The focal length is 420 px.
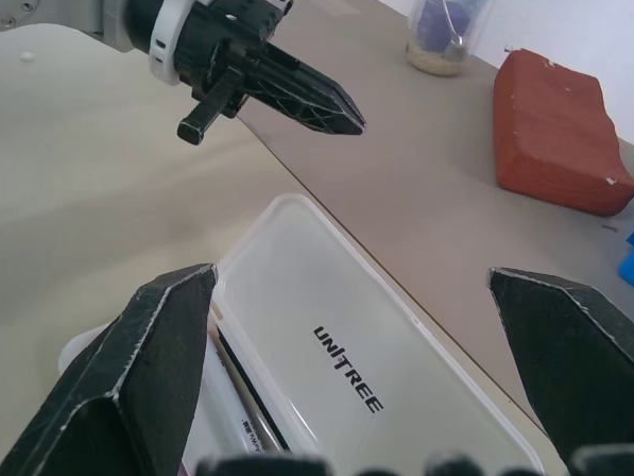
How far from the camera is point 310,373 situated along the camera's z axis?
0.223 metres

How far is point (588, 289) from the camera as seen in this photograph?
0.073 metres

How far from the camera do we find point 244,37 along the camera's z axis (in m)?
0.215

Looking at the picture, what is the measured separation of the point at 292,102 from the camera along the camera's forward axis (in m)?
0.237

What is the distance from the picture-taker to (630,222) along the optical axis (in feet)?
1.277

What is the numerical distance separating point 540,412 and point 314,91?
195mm

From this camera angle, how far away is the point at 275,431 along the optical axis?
8.72 inches

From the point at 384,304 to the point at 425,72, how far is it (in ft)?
1.473

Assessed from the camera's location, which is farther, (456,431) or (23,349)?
(23,349)

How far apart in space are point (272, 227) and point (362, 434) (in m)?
0.123

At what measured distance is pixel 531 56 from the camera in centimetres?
51.4

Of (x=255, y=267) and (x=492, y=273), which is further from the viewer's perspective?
(x=255, y=267)

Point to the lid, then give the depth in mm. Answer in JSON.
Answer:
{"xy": [390, 351], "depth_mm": 203}

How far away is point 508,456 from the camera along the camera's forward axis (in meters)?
0.169

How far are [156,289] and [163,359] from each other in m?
0.013

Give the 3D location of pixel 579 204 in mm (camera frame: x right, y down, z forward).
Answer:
(243, -31, 382)

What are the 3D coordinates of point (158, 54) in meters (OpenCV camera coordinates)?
(-0.083, -0.096, 0.217)

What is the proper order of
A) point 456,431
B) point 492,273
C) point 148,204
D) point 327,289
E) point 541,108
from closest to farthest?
point 492,273 < point 456,431 < point 327,289 < point 148,204 < point 541,108
